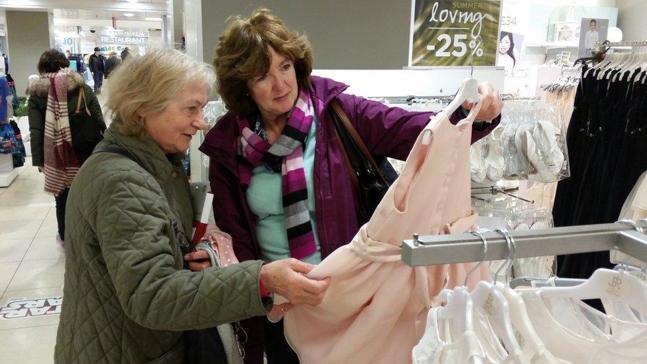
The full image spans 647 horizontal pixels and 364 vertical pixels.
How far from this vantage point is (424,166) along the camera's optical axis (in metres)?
1.12

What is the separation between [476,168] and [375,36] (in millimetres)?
944

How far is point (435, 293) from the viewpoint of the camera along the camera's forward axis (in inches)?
50.0

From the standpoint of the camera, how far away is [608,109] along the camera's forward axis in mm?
2410

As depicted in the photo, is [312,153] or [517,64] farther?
[517,64]

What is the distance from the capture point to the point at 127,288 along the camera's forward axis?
44.9 inches

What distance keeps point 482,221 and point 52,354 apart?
2.49 m

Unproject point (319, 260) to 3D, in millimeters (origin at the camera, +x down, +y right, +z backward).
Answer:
(236, -11, -1577)

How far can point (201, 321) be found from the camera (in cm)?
116

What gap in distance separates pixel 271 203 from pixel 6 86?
20.5ft

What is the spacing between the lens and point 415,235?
820 millimetres

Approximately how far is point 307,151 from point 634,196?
4.95 ft

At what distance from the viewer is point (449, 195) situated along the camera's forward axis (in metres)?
1.25

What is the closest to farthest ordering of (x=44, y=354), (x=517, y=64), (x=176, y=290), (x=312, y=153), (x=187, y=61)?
1. (x=176, y=290)
2. (x=187, y=61)
3. (x=312, y=153)
4. (x=44, y=354)
5. (x=517, y=64)

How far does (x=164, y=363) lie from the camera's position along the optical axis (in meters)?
1.33

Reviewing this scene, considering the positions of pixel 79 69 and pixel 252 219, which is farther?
pixel 79 69

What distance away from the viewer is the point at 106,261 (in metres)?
1.16

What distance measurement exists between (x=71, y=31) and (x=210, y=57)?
27.8 metres

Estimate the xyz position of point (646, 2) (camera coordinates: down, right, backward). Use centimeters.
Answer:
(-223, 403, -651)

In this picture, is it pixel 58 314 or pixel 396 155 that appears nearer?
pixel 396 155

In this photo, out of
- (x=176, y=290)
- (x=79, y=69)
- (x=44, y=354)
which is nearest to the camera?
(x=176, y=290)

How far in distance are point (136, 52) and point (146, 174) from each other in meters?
0.35

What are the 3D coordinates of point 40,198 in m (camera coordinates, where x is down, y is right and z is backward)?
(0.20, -3.45, -6.35)
